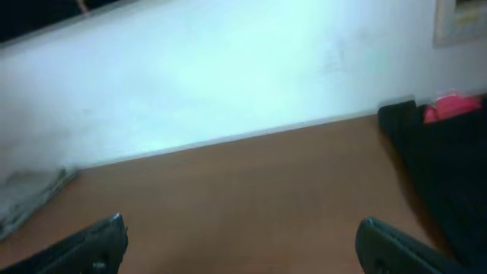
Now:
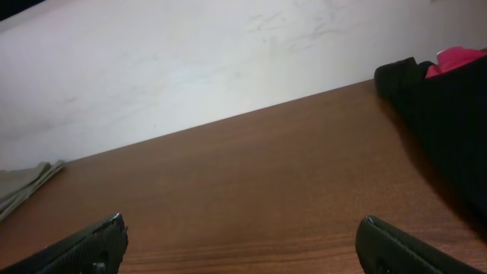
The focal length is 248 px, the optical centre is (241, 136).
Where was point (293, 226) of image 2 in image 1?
[298, 256]
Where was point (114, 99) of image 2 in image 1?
[132, 114]
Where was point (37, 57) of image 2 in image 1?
[64, 72]
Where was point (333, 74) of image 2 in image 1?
[339, 107]
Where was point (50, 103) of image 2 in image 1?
[71, 113]
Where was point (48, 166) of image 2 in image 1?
[64, 173]
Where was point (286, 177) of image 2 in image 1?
[293, 207]
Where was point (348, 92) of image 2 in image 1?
[352, 125]
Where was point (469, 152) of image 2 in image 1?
[458, 201]
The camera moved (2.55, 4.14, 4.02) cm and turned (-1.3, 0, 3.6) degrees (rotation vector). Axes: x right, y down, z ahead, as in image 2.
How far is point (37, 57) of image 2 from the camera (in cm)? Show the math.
Same point in image 1: (64, 72)
Lens distortion: small
Without the rotation = (64, 72) rotated by (1.3, 0, -3.6) degrees = (59, 77)
Shift in x = 59 − 37 = 22 px
Pixels from centre = 59 − 241 = -182 px
Depth = (focal length × move right − pixels from centre × move ahead) / shift = (248 × 2.55 − (-182) × 4.02) / 22 = (632.4 − (-731.64)) / 22 = 1364.04 / 22 = 62.0 cm
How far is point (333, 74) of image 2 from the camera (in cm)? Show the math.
Same point in image 1: (339, 107)
Lens distortion: small
Without the rotation = (339, 107) rotated by (1.3, 0, -3.6) degrees = (337, 95)
Shift in y = 95 − 74 = 21 px
Pixels from centre = 95 − 136 = -41 px
Depth = (focal length × move down − pixels from centre × move ahead) / shift = (248 × 4.14 − (-41) × 4.02) / 21 = (1026.72 − (-164.82)) / 21 = 1191.54 / 21 = 56.7 cm
